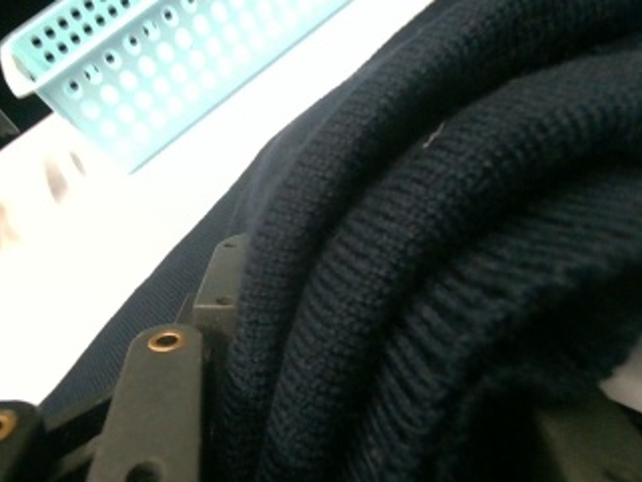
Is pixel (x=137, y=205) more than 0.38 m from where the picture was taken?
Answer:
no
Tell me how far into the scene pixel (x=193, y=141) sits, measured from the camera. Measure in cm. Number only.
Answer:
29.7
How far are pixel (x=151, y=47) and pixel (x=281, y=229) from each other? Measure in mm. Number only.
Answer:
256
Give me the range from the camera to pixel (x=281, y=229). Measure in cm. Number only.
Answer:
6.5
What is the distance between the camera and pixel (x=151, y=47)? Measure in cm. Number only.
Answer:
26.7
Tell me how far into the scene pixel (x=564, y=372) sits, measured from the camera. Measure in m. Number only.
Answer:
0.062
